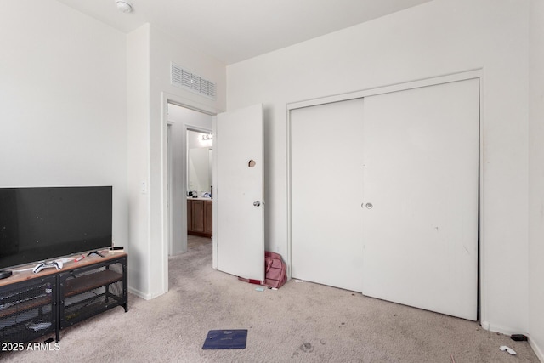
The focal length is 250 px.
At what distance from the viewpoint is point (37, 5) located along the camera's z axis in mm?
2109

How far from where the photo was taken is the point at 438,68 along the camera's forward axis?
223cm

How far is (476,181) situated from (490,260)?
0.64 meters

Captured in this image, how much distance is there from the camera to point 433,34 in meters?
2.24

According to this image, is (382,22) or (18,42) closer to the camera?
(18,42)

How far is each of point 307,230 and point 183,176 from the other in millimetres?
2353

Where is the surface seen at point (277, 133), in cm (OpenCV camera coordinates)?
(7, -59, 311)

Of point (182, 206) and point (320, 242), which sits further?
point (182, 206)

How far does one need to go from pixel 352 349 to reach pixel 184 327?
1304 millimetres

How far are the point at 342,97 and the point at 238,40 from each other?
1334 mm

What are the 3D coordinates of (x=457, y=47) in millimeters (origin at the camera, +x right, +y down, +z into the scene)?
(1567, -1133, 2150)

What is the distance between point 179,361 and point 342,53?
3050 millimetres

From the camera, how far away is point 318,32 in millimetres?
2730

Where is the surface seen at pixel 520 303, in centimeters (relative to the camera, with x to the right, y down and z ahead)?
(190, 93, 195)

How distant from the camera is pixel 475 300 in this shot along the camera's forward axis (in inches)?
84.1

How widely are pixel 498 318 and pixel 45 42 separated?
14.3 ft

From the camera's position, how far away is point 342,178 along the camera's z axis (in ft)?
9.16

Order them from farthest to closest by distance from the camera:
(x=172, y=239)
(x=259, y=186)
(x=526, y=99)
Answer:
(x=172, y=239) > (x=259, y=186) > (x=526, y=99)

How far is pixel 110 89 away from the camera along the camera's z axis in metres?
2.61

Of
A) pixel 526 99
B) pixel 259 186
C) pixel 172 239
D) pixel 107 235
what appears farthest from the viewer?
pixel 172 239

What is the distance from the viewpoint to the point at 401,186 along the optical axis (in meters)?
2.42

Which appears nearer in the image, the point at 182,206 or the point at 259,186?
the point at 259,186

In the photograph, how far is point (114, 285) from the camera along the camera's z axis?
238cm
